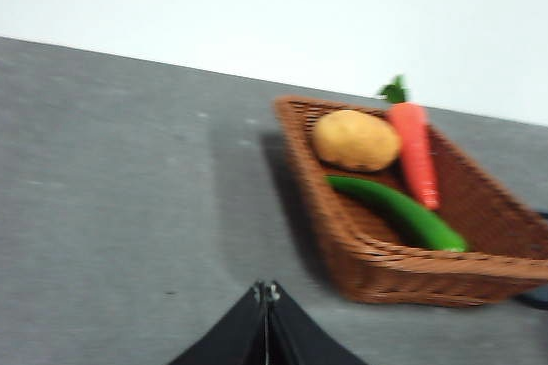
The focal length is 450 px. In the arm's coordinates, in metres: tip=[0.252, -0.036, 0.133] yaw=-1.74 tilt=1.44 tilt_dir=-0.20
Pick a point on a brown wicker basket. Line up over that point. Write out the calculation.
Brown wicker basket: pixel (499, 265)
Where the gripper would land: below the picture
Gap right in the picture ~ 0.166 m
Gap up in the picture ~ 0.135 m
Picture right, in the arm's axes = (cos(yaw), sin(yaw)) = (cos(-1.74), sin(-1.74)) = (-0.168, -0.986)
Picture up, in the arm's axes = (-sin(yaw), cos(yaw)) = (0.986, -0.168)
Move = gap right * picture right + gap up * picture up = 0.166 * (-0.168, -0.986) + 0.135 * (0.986, -0.168) = (0.105, -0.186) m
Target = tip + move = (0.252, -0.036) + (0.105, -0.186) = (0.357, -0.222) m
Length of the move = sqrt(0.105**2 + (-0.186)**2) = 0.214 m
Lined up before the move (within 0.02 m)? 0.214 >= 0.02, so no
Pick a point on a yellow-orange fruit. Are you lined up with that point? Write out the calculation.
Yellow-orange fruit: pixel (356, 139)
Where the gripper would land: below the picture
Gap right in the picture ~ 0.106 m
Gap up in the picture ~ 0.330 m
Picture right, in the arm's axes = (cos(yaw), sin(yaw)) = (cos(-1.74), sin(-1.74)) = (-0.168, -0.986)
Picture up, in the arm's axes = (-sin(yaw), cos(yaw)) = (0.986, -0.168)
Move = gap right * picture right + gap up * picture up = 0.106 * (-0.168, -0.986) + 0.330 * (0.986, -0.168) = (0.308, -0.160) m
Target = tip + move = (0.252, -0.036) + (0.308, -0.160) = (0.560, -0.196) m
Length of the move = sqrt(0.308**2 + (-0.160)**2) = 0.347 m
Lined up (within 0.02 m)? 0.347 >= 0.02, so no
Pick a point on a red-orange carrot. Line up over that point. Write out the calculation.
Red-orange carrot: pixel (414, 148)
Where the gripper would land: below the picture
Gap right in the picture ~ 0.170 m
Gap up in the picture ~ 0.339 m
Picture right, in the arm's axes = (cos(yaw), sin(yaw)) = (cos(-1.74), sin(-1.74)) = (-0.168, -0.986)
Picture up, in the arm's axes = (-sin(yaw), cos(yaw)) = (0.986, -0.168)
Move = gap right * picture right + gap up * picture up = 0.170 * (-0.168, -0.986) + 0.339 * (0.986, -0.168) = (0.306, -0.225) m
Target = tip + move = (0.252, -0.036) + (0.306, -0.225) = (0.558, -0.261) m
Length of the move = sqrt(0.306**2 + (-0.225)**2) = 0.380 m
Lined up before the move (within 0.02 m)? 0.380 >= 0.02, so no
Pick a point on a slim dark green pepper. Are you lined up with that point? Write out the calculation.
Slim dark green pepper: pixel (399, 215)
Where the gripper would land: below the picture
Gap right in the picture ~ 0.135 m
Gap up in the picture ~ 0.231 m
Picture right, in the arm's axes = (cos(yaw), sin(yaw)) = (cos(-1.74), sin(-1.74)) = (-0.168, -0.986)
Picture up, in the arm's axes = (-sin(yaw), cos(yaw)) = (0.986, -0.168)
Move = gap right * picture right + gap up * picture up = 0.135 * (-0.168, -0.986) + 0.231 * (0.986, -0.168) = (0.205, -0.172) m
Target = tip + move = (0.252, -0.036) + (0.205, -0.172) = (0.457, -0.208) m
Length of the move = sqrt(0.205**2 + (-0.172)**2) = 0.268 m
Lined up (within 0.02 m)? 0.268 >= 0.02, so no
